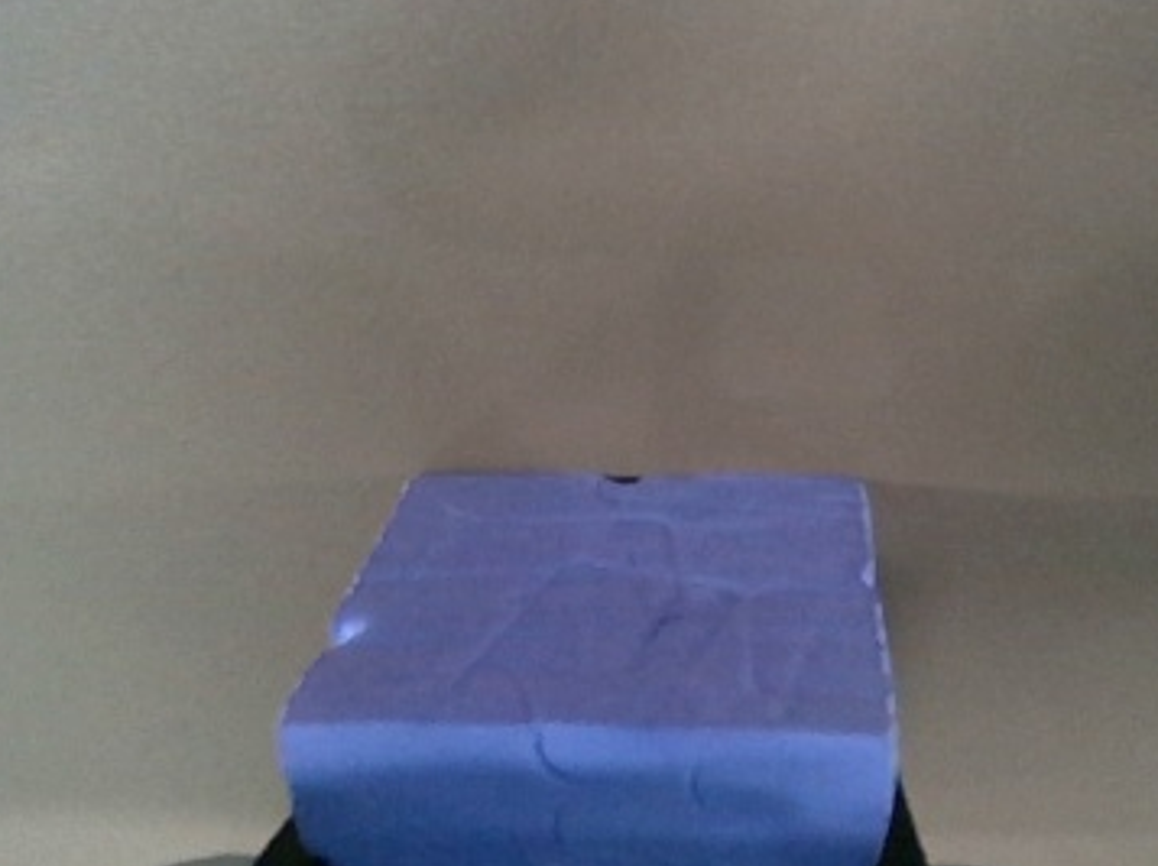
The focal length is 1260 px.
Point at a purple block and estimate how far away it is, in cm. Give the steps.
Location: (588, 737)
Edges: (283, 763), (893, 763)
Size in pixels = 893 - 283 = 610 px
True size ≈ 5.6 cm
Depth = focal length · true size / size in pixels = 1260 · 5.6 / 610 = 11.6 cm
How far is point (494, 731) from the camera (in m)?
0.115
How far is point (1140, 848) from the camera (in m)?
0.199
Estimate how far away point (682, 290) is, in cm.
15.2
